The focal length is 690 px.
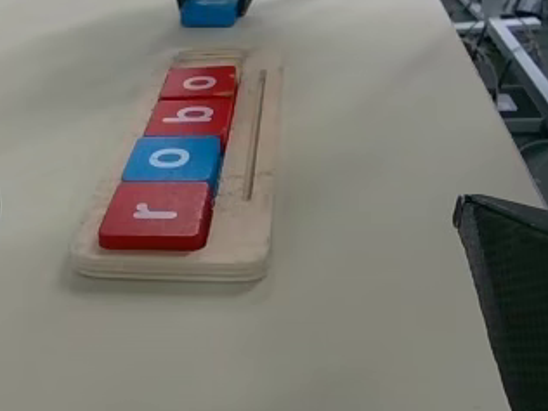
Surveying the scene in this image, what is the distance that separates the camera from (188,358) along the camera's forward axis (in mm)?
180

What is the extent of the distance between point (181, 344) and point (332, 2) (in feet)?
0.933

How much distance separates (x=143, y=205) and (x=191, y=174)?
0.073ft

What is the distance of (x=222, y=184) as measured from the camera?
0.232 metres

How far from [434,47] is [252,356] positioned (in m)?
0.219

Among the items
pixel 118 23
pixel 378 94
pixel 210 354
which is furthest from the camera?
pixel 118 23

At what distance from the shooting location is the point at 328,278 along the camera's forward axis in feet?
0.675

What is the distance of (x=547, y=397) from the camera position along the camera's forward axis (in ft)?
0.279

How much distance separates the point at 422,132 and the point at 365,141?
0.075 feet

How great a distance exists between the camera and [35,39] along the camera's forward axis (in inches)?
15.39

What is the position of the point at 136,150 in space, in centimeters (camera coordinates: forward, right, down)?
(24.3, -5.0, -2.0)

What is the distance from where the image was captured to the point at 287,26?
38.1 centimetres

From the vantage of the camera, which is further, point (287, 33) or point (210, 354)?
point (287, 33)

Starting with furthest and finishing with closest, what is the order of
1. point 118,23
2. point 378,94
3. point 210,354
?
1. point 118,23
2. point 378,94
3. point 210,354

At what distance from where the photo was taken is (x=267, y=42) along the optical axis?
1.187ft

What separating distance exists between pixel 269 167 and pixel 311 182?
0.017 meters

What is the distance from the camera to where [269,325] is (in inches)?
7.47

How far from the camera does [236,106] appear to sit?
0.931 feet

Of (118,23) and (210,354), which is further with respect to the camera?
(118,23)

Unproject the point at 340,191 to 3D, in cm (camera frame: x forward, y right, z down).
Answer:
(24.2, 2.2, -0.5)

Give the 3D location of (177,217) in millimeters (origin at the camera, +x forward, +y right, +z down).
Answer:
(207, -30, 4)
